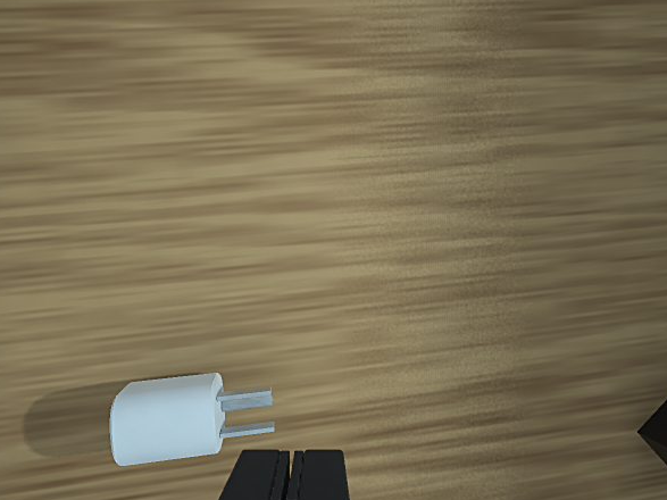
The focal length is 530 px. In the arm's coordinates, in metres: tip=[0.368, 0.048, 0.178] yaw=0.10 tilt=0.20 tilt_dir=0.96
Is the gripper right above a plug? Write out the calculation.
Plug: at (180, 417)
Going straight down, the gripper lands at: (282, 368)
Error right in the picture ≈ -0.033 m
Error up in the picture ≈ -0.008 m
Picture right, in the arm's axes = (cos(yaw), sin(yaw)) = (cos(0.10), sin(0.10)) = (0.995, 0.100)
Picture up, in the arm's axes = (-sin(yaw), cos(yaw)) = (-0.100, 0.995)
Move = error right × picture right + error up × picture up = -0.033 × (0.995, 0.100) + (-0.008) × (-0.100, 0.995) = (-0.032, -0.011) m
New position = tip + move = (0.368, 0.048) + (-0.032, -0.011) = (0.336, 0.037) m
Distance to move = √((-0.032)² + (-0.011)²) = 0.034 m
Lined up (within 0.02 m)? 0.034 ≥ 0.02, so no
